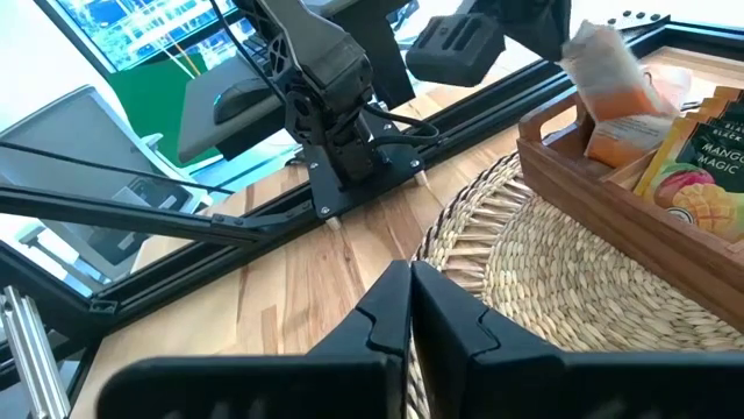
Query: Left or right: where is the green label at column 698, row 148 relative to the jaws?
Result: Right.
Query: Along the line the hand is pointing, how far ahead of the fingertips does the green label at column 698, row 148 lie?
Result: 12.2 cm.
